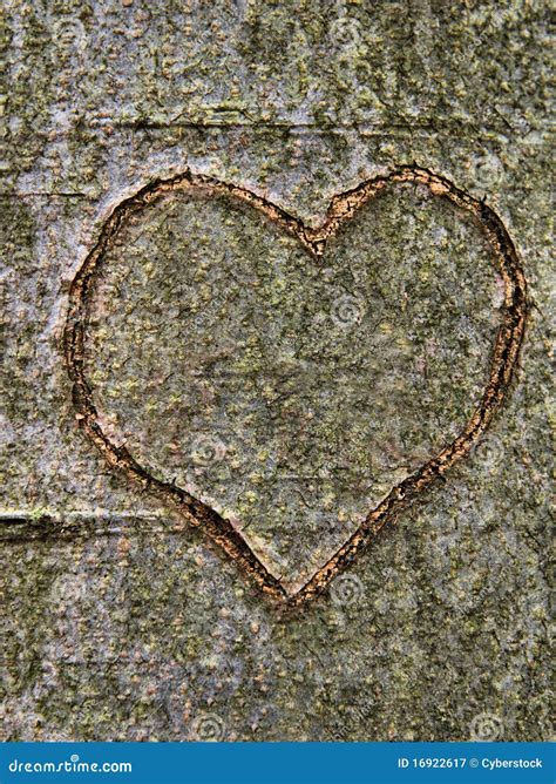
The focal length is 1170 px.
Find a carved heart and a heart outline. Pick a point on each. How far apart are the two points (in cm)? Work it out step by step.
Carved heart: pixel (290, 352), depth ≈ 38.2 cm
Heart outline: pixel (313, 249), depth ≈ 38.1 cm
Offset in the image plane ≈ 3.5 cm
Depth offset = 38.2 − 38.1 = 0.1 cm
Straight-line distance = √(offset in the image plane² + depth offset²) = √(3.5² + 0.1²) = 3.5 cm
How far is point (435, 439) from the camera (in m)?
0.383
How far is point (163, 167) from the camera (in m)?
0.379
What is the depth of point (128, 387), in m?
0.379
